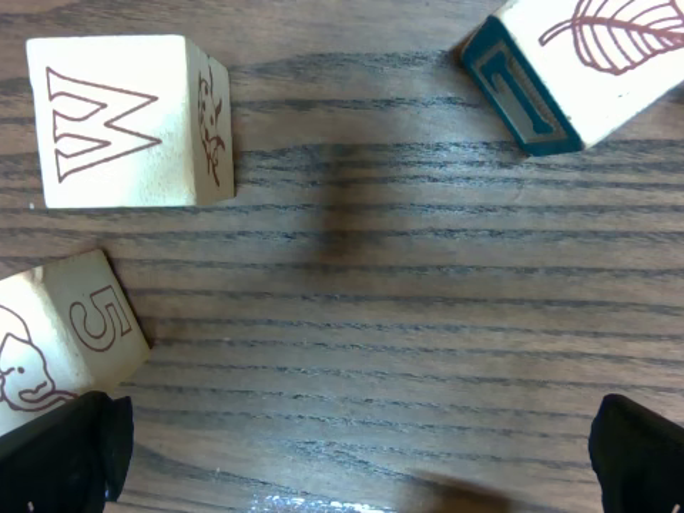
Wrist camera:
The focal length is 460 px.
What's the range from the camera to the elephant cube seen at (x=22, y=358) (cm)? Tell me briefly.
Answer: Approximately 9.2 cm.
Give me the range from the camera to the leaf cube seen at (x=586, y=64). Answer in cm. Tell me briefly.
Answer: Depth: 7.8 cm.
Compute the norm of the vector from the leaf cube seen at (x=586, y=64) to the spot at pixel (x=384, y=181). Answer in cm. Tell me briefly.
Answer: ~4.9 cm
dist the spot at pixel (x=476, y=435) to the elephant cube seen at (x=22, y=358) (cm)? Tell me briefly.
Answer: approx 10.9 cm
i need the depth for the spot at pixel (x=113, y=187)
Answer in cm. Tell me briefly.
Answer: It's roughly 8.6 cm from the lens.
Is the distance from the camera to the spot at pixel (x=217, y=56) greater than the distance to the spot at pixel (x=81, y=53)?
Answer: Yes.
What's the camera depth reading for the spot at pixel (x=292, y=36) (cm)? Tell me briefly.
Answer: That's 10.9 cm.
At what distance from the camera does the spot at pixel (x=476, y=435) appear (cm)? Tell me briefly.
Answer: Close to 12.4 cm.
